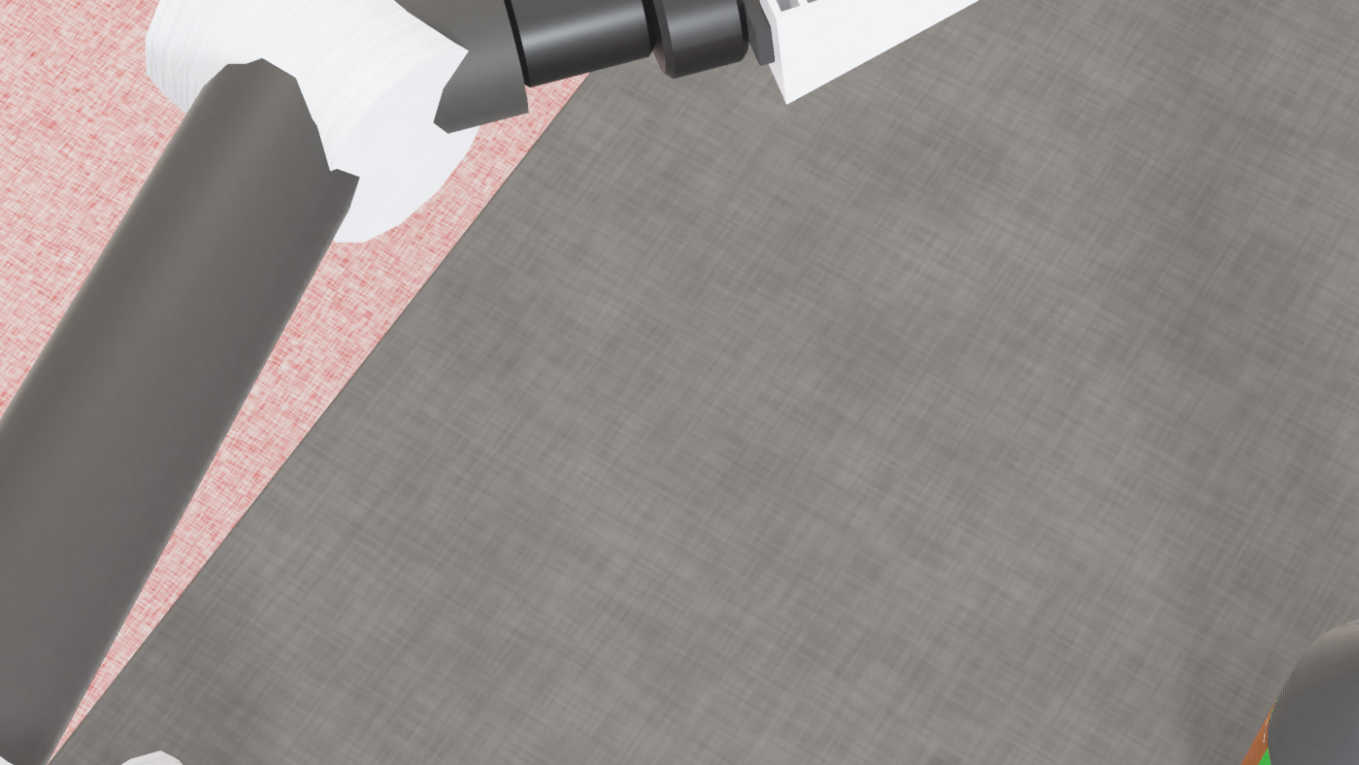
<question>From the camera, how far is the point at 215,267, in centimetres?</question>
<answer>88.3 cm.</answer>
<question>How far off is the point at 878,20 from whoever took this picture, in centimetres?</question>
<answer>95.6 cm.</answer>
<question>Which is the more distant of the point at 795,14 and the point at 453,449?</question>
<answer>The point at 453,449.</answer>
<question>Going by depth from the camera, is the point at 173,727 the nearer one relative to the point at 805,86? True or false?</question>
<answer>False.</answer>
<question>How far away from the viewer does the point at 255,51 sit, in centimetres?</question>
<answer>93.5 cm.</answer>
